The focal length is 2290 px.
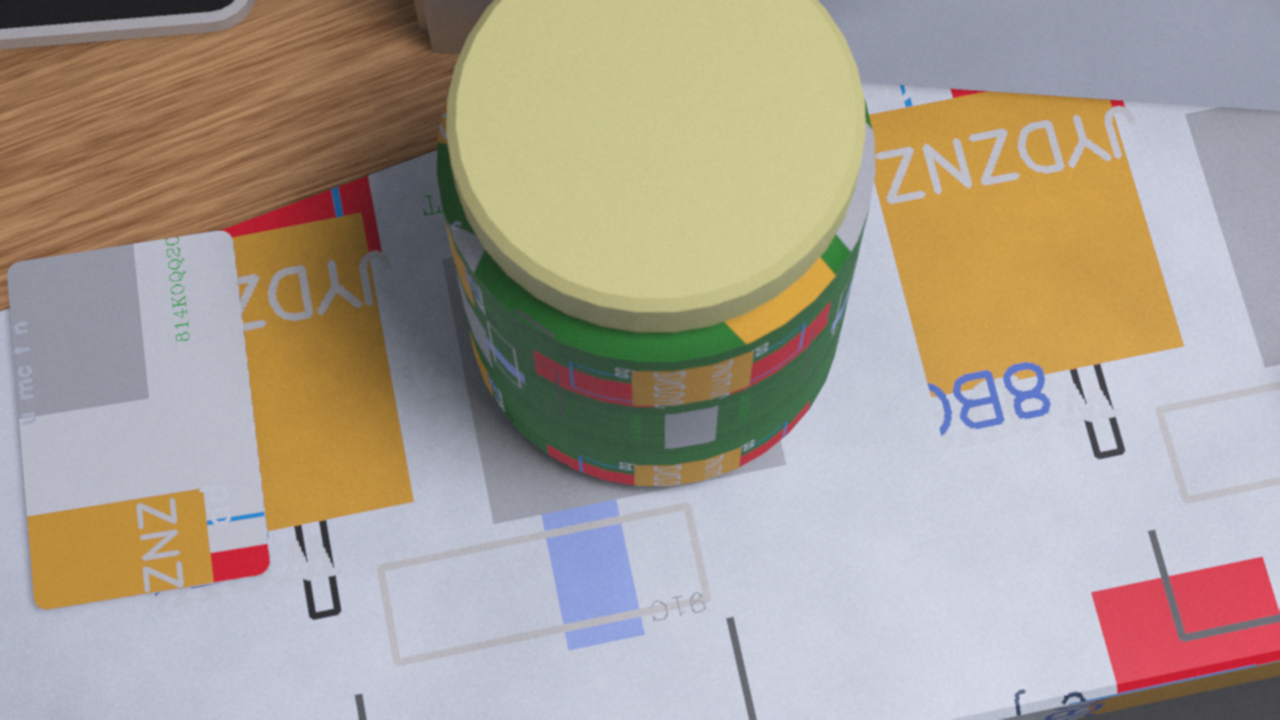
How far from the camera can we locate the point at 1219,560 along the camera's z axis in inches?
20.69

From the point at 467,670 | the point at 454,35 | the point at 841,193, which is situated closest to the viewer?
the point at 841,193

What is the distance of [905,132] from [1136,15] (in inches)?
2.61

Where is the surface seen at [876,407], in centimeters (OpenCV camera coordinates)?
(5.5, 1.1, 53.8)

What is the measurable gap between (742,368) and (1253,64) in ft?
0.539

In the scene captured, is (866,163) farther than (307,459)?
No

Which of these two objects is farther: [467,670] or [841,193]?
[467,670]

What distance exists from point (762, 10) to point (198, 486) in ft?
0.591

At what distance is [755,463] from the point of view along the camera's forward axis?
53.4cm

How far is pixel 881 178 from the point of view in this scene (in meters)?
0.557

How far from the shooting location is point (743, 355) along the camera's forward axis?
450 mm

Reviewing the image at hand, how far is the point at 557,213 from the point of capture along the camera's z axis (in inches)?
16.98

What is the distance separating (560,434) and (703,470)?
0.035m

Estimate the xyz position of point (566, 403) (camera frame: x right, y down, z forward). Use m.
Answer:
(-0.015, 0.009, 0.481)

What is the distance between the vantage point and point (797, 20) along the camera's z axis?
44.4 centimetres

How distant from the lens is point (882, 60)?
21.73 inches

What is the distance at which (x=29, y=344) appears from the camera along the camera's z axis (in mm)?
542
